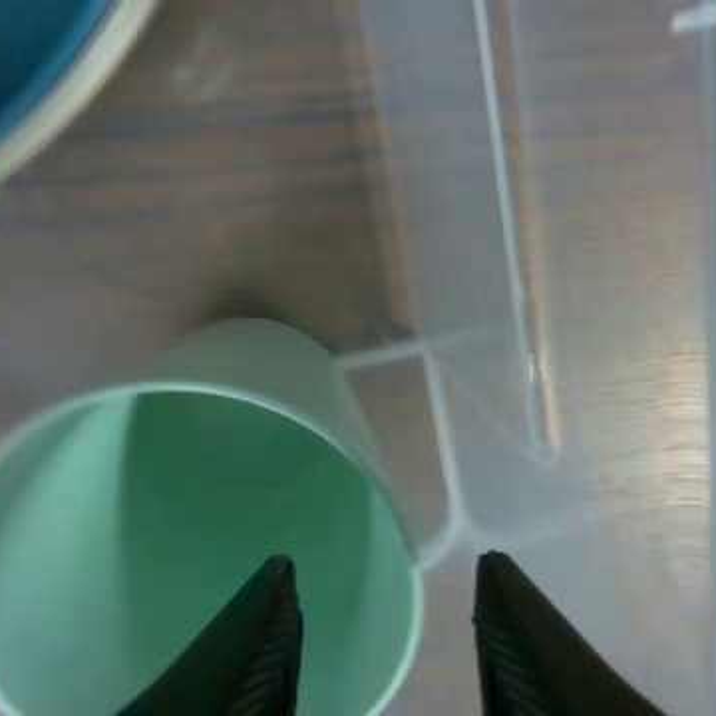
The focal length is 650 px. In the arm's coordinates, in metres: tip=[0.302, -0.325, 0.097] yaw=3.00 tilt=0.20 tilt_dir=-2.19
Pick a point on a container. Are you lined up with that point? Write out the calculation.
Container: pixel (460, 181)
Where the gripper would land: (359, 378)
Gap right in the picture: about 0.028 m
Gap up in the picture: about 0.057 m
Picture right, in the arm's axes = (cos(yaw), sin(yaw)) = (cos(3.00), sin(3.00)) = (-0.990, 0.141)
Picture up, in the arm's axes = (-sin(yaw), cos(yaw)) = (-0.141, -0.990)
Move = gap right * picture right + gap up * picture up = 0.028 * (-0.990, 0.141) + 0.057 * (-0.141, -0.990) = (-0.036, -0.052) m
Goal = tip + move = (0.302, -0.325) + (-0.036, -0.052) = (0.266, -0.377) m
Length of the move = sqrt((-0.036)^2 + (-0.052)^2) = 0.063 m
Lined up (within 0.02 m)? 0.063 >= 0.02, so no
